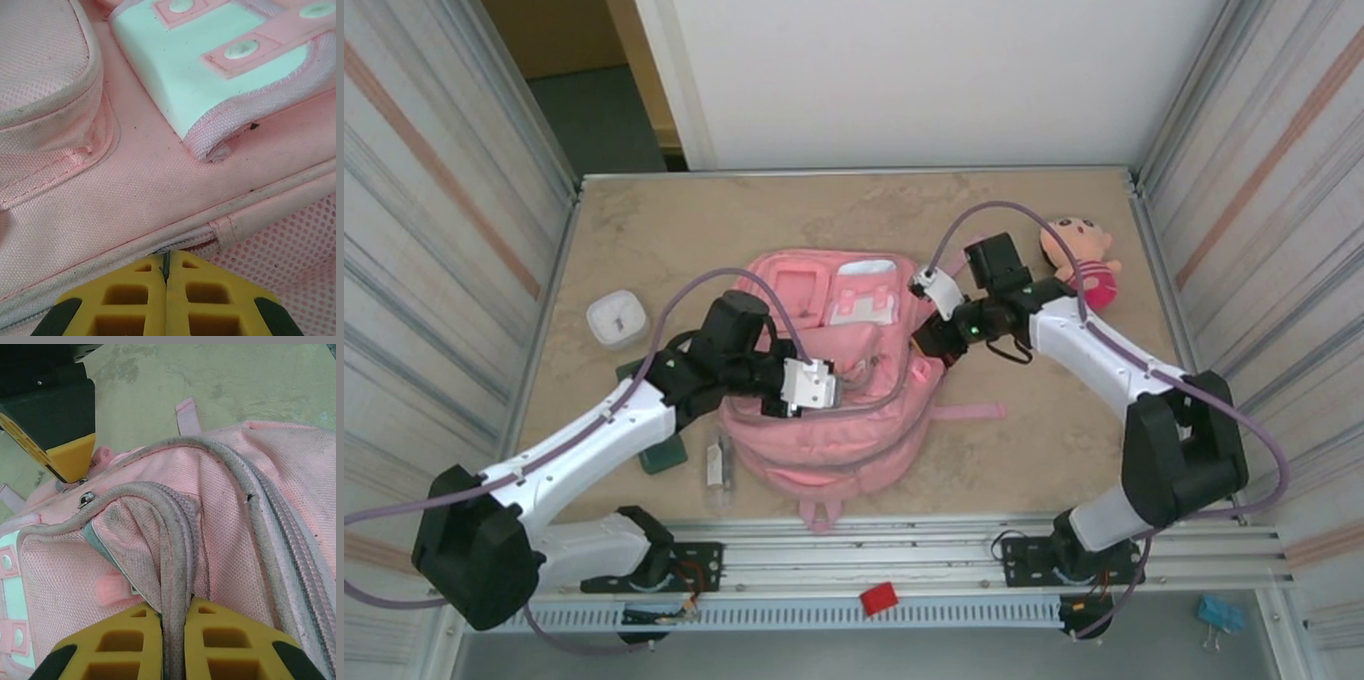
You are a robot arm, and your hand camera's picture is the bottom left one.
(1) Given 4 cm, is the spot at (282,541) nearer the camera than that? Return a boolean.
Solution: False
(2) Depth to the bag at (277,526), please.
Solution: Approx. 8.7 cm
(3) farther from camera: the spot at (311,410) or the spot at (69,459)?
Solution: The spot at (311,410)
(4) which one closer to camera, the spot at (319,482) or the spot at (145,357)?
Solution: The spot at (319,482)
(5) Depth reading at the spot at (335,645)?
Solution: Approx. 7.6 cm
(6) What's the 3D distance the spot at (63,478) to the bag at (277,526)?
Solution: Approx. 15.4 cm
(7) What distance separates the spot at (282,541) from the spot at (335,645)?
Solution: Approx. 3.2 cm
